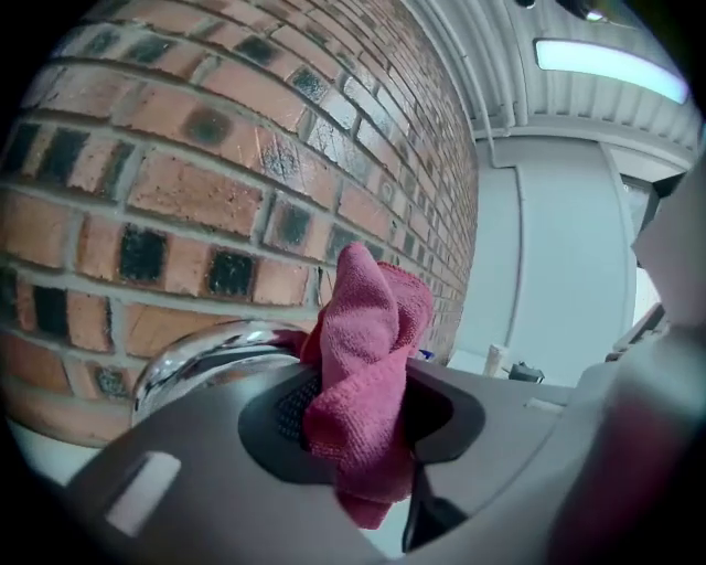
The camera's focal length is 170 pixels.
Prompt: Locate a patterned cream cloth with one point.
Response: not in view

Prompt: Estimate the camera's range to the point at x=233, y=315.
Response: 13.7 cm

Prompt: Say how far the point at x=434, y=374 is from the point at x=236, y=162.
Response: 21.3 cm

